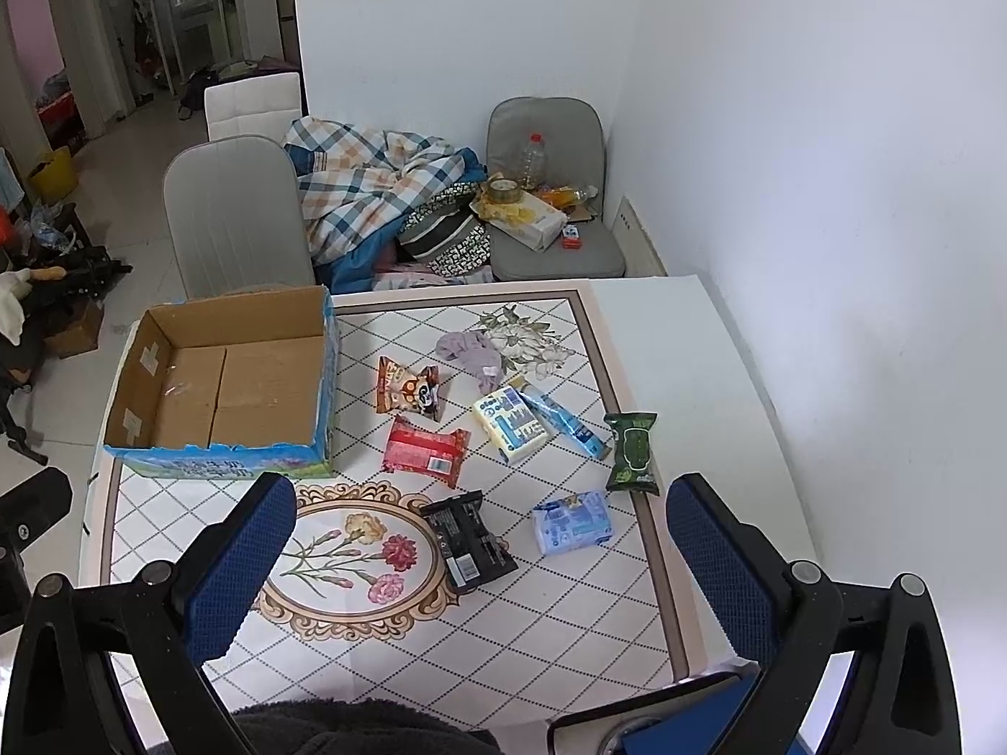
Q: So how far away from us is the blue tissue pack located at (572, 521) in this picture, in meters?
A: I'd say 0.501 meters.
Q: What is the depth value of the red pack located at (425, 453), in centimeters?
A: About 55.1 centimeters from the camera.
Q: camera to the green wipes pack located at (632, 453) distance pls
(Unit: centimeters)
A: The depth is 54.8 centimeters.
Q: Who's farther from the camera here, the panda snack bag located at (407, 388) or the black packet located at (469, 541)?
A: The panda snack bag.
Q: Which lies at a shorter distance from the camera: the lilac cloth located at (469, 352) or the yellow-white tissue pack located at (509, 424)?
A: The yellow-white tissue pack is the nearer one.
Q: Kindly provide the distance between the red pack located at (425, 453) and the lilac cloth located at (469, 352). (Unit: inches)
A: They're about 7.2 inches apart.
